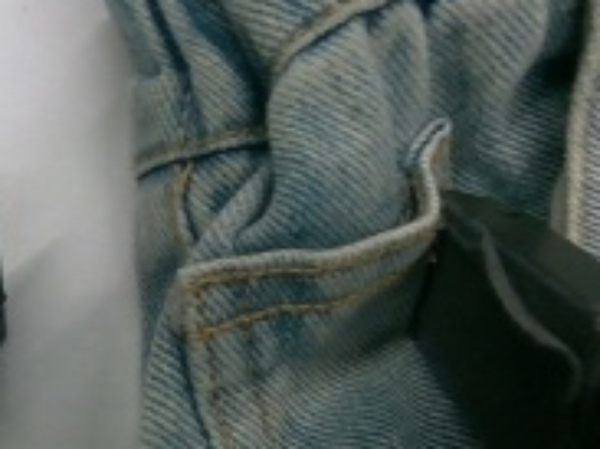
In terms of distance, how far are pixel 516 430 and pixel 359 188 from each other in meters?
0.035

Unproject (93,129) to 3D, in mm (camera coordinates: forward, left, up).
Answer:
(117, 35, 16)

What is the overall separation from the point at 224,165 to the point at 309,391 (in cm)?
3.2

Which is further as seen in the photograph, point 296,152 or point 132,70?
point 132,70

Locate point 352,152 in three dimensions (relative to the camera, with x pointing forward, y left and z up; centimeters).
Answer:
(9.6, -0.6, 0.9)

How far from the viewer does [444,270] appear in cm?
9.6

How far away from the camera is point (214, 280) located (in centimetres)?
8.6

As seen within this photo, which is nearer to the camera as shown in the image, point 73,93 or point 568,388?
point 568,388

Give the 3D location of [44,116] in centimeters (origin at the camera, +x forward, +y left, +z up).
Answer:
(11.6, 4.3, 1.9)

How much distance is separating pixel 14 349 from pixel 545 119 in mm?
85

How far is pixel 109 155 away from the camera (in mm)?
115

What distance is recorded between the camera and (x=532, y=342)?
8.2 centimetres

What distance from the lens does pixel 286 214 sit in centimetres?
9.2

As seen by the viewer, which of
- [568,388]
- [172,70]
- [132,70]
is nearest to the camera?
[568,388]

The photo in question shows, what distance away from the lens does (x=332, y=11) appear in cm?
9.9

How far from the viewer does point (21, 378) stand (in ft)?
0.318

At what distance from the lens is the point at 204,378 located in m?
0.086

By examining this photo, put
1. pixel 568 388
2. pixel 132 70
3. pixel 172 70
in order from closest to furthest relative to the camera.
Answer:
pixel 568 388, pixel 172 70, pixel 132 70

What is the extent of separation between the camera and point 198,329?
0.085m

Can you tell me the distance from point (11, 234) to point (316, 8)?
0.056 m

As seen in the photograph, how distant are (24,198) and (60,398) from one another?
0.109ft
